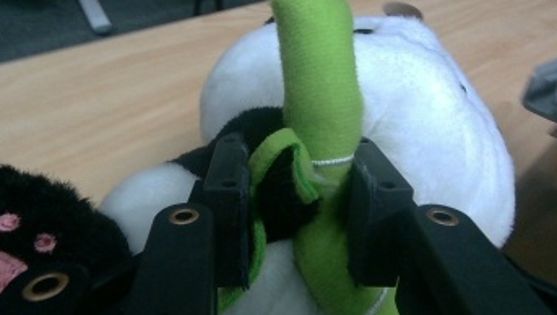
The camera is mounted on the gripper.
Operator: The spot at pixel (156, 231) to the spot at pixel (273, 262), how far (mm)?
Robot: 39 millimeters
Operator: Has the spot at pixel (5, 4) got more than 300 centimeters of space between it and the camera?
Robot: no
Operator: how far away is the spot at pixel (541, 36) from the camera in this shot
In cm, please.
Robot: 44 centimeters
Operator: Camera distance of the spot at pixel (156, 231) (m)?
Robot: 0.06 meters
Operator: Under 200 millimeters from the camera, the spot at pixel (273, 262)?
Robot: yes
